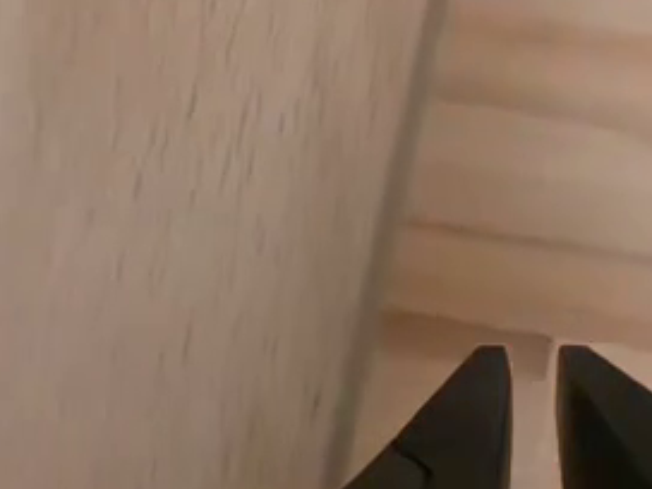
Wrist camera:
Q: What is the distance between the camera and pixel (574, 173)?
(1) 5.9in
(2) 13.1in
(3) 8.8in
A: 3
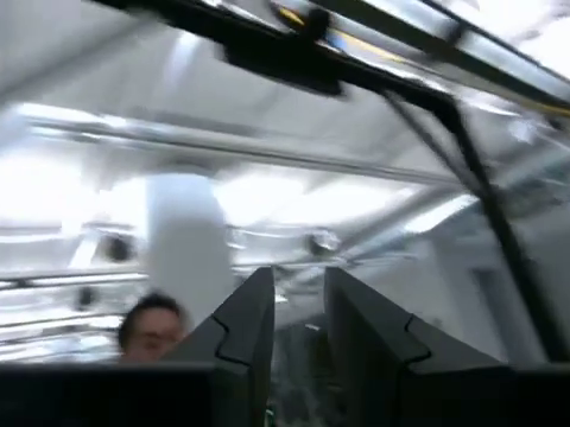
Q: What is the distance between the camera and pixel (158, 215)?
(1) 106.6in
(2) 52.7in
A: 1
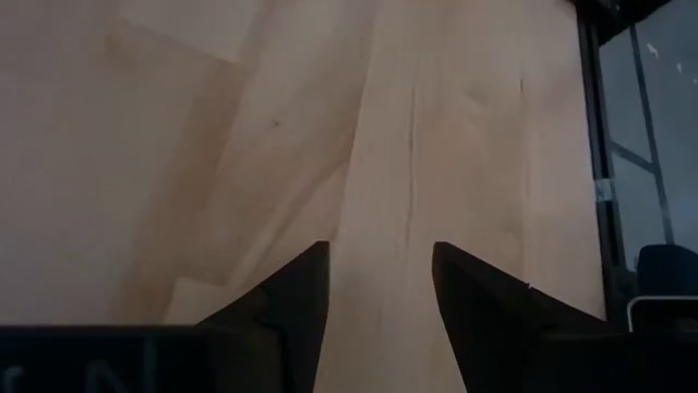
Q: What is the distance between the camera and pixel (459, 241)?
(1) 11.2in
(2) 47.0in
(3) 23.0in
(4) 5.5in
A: 4
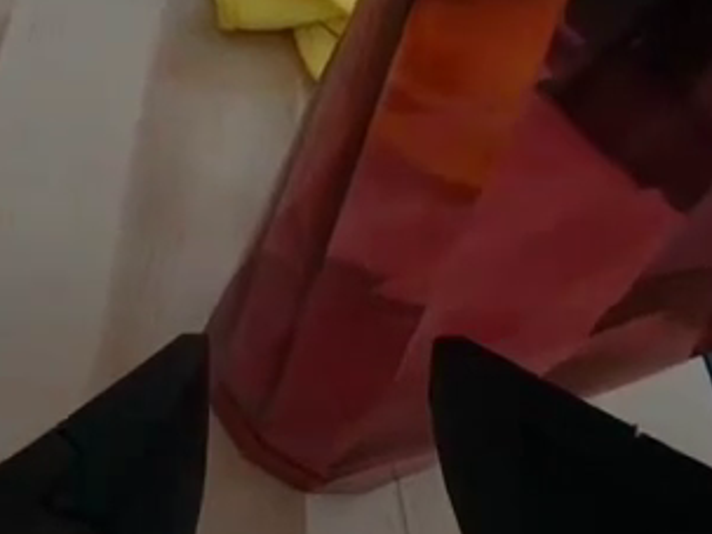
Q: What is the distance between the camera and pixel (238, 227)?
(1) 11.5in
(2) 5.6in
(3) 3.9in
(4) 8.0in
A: 4
